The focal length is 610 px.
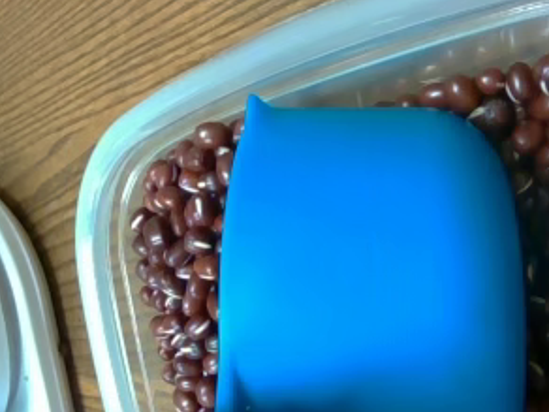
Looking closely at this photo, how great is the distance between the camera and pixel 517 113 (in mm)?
112

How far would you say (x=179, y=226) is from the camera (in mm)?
142

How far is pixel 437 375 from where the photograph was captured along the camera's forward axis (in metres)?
0.087

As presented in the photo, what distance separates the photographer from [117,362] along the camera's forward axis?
162 millimetres

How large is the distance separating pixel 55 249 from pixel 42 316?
35 millimetres

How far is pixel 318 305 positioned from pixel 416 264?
0.051 feet

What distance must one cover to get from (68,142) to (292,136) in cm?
21.2

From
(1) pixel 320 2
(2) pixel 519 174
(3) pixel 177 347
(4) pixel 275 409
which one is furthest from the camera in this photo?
(1) pixel 320 2

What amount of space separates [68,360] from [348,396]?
26.4 centimetres

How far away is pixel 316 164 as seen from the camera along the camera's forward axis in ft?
0.325

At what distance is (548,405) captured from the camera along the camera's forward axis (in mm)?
120

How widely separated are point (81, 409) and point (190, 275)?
0.702 ft

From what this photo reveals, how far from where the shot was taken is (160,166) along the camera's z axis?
0.466 feet

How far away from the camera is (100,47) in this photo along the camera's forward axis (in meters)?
0.263

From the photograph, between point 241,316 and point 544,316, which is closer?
point 241,316

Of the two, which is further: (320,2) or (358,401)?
(320,2)

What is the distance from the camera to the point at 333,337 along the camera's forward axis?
0.288 feet

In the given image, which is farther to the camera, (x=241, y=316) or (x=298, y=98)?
(x=298, y=98)

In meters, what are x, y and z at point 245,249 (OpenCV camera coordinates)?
(-0.005, 0.007, 0.093)

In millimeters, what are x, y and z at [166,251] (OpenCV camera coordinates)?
(-26, 11, 145)

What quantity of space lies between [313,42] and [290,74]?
0.010 m

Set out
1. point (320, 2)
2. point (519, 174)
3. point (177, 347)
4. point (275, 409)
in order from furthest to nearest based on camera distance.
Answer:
point (320, 2) → point (177, 347) → point (519, 174) → point (275, 409)

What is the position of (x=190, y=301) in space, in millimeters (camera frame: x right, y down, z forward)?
(-20, 22, 140)
